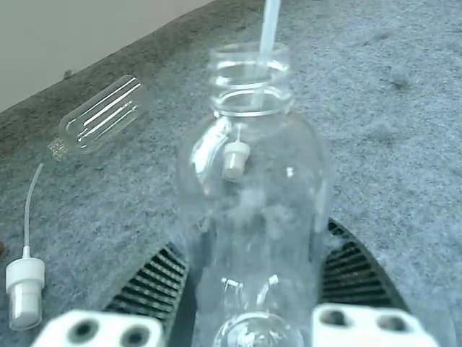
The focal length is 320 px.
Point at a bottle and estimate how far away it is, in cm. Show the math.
Location: (98, 119)
Edges: (52, 152), (145, 88)
Span in pixels = sqrt((145 - 52)**2 + (152 - 88)**2) = 113 px
Actual span ~ 13.2 cm
Depth = focal length * actual span / span in pixels = 320 * 13.2 / 113 = 37.4 cm
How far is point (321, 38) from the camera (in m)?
0.42
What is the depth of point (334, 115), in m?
0.31
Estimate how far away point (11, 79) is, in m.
0.40
